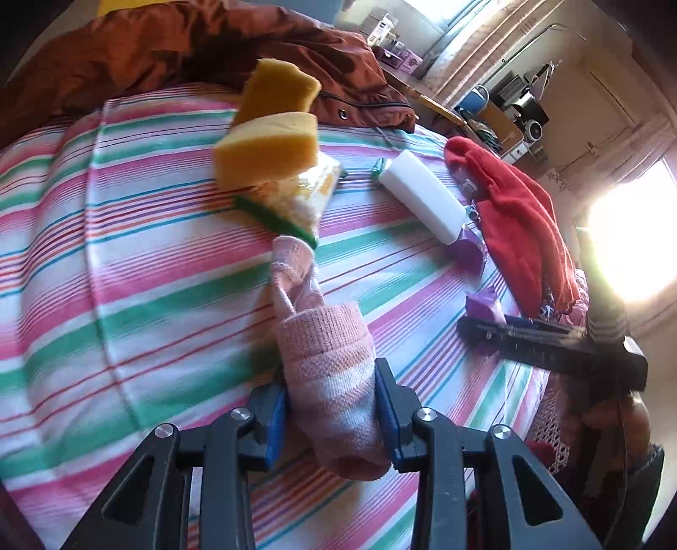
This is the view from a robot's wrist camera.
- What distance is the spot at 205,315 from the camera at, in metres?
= 0.120
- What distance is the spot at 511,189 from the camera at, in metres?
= 0.341
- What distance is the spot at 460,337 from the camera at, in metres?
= 0.208
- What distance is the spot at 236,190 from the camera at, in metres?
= 0.159
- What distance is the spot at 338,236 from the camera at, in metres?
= 0.190
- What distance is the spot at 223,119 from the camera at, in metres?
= 0.187
